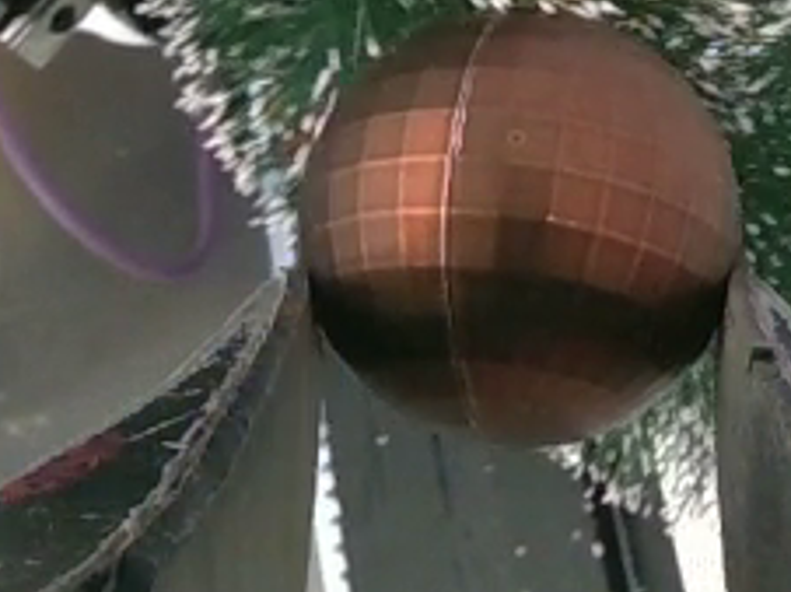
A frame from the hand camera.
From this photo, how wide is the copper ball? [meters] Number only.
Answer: 0.045
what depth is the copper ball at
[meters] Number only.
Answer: 0.131
